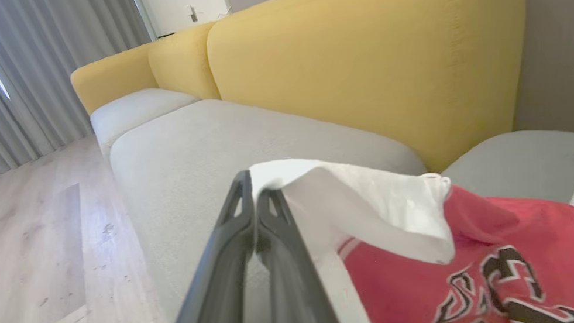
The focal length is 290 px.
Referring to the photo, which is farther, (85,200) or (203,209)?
(85,200)

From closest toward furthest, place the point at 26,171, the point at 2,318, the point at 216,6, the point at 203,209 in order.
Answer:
the point at 203,209 → the point at 2,318 → the point at 216,6 → the point at 26,171

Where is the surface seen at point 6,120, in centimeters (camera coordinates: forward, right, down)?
(237.8, -267.5, -38.9)

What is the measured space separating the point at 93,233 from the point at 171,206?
0.914 metres

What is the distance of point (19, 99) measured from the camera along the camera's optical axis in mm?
2408

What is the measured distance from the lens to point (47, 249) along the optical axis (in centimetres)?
117.6

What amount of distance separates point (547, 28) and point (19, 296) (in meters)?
1.794

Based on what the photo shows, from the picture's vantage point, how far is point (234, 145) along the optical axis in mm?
752

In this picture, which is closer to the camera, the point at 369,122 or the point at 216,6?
the point at 369,122

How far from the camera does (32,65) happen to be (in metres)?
2.412

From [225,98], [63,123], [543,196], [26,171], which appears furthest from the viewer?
[63,123]

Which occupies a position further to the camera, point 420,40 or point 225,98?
point 225,98

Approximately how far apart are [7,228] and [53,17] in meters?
2.120

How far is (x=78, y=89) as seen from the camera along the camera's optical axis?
2.073 meters

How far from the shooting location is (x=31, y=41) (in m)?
2.359

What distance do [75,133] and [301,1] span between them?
300.4 cm

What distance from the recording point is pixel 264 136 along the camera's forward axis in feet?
2.527

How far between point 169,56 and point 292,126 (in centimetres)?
134.2

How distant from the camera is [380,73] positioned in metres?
0.656

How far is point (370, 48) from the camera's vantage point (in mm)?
651

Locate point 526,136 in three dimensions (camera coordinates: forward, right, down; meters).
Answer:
(0.534, 0.418, -0.045)

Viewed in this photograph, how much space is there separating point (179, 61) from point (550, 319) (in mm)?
1786

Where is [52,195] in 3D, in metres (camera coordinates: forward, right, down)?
(1.679, -1.522, 0.226)
